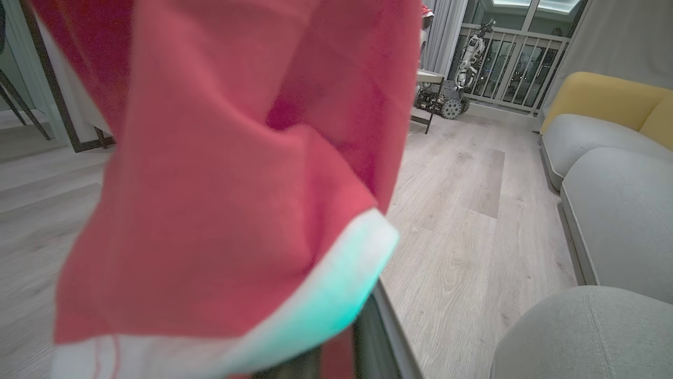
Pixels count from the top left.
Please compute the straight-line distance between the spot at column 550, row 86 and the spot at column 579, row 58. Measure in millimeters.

388

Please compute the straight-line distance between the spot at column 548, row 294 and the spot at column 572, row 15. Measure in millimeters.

3616

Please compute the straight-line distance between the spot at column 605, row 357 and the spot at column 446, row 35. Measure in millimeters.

3726

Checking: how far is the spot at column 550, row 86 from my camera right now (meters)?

3.033

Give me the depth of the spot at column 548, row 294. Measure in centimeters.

84.0

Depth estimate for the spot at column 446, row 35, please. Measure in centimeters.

320.0

